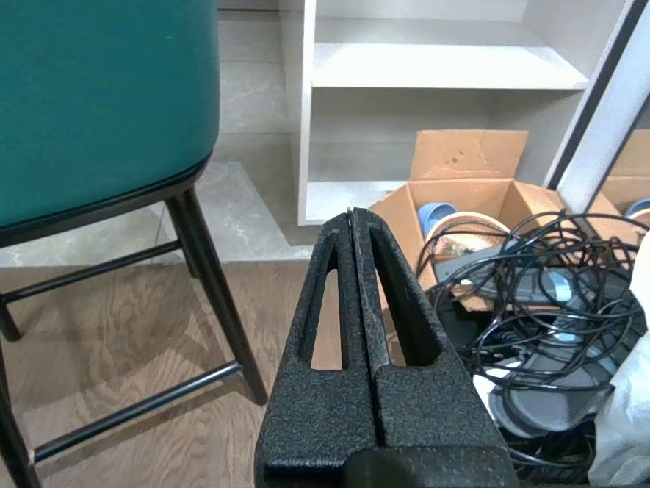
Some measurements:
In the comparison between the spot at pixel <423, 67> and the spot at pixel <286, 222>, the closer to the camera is the spot at pixel <423, 67>.
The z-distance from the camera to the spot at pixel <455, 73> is 93.7 cm.
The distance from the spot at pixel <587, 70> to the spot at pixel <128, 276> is 109.9 cm.
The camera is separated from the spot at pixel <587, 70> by 96.2 cm.
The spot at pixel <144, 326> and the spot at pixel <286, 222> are 46.4 cm apart.
